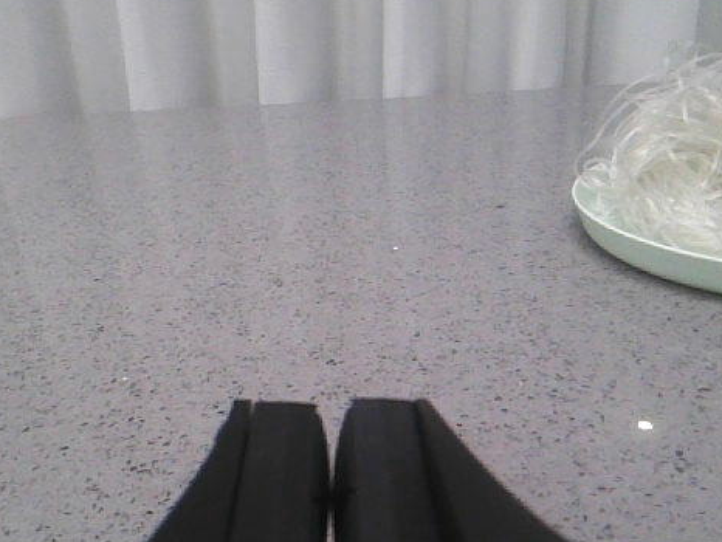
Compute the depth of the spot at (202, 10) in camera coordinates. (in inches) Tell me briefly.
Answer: That's 30.3 inches.
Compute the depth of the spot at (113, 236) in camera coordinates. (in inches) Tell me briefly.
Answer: That's 17.7 inches.
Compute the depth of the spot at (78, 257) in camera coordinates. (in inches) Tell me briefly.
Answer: That's 16.5 inches.
